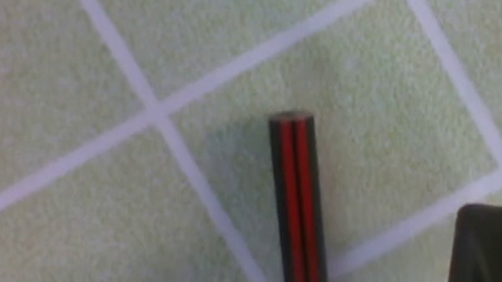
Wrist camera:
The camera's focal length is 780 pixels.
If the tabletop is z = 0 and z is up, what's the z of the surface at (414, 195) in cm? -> About 0.0 cm
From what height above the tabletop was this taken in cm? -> About 13.2 cm
